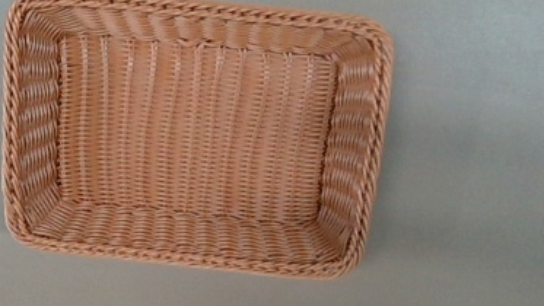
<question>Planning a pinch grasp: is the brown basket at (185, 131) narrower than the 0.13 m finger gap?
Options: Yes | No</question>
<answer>No</answer>
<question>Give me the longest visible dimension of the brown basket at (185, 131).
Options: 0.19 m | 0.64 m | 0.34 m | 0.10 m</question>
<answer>0.34 m</answer>
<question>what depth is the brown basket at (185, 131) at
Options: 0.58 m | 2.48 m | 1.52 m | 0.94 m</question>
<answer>0.58 m</answer>
